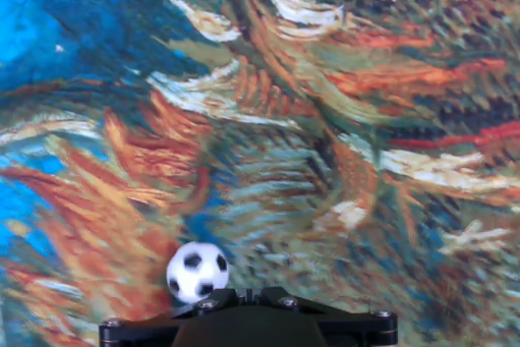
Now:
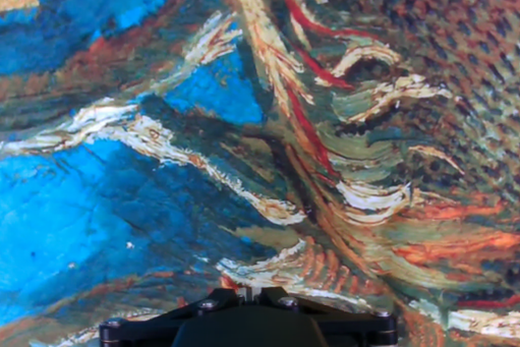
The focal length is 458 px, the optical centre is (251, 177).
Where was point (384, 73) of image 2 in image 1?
out of view
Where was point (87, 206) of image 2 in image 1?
[18, 0]
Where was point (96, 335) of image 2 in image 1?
[15, 144]
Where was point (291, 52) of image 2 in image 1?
out of view
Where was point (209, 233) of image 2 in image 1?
[141, 42]
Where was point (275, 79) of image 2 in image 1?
out of view
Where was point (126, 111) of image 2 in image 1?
out of view
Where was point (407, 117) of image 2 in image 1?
out of view
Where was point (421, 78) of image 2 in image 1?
out of view
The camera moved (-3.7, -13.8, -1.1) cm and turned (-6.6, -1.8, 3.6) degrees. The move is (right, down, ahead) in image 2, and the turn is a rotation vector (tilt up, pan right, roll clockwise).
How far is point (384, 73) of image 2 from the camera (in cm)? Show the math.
In image 1: out of view, so can't triangulate
Depth ≈ 25.0 cm
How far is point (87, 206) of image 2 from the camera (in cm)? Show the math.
In image 1: (18, 0)
Lens distortion: small
With the camera's turn undone = (18, 0) rotated by (6.6, 1.8, -3.6) degrees = (12, -45)
Shift in y = -45 − 206 = -251 px
Pixels from centre = -45 − 177 = -222 px
Depth = (focal length × move down − pixels from centre × move ahead) / shift = (458 × (-13.8) − (-222) × (-1.1)) / (-251) = (-6320.4 − 244.2) / (-251) = -6564.6 / (-251) = 26.2 cm
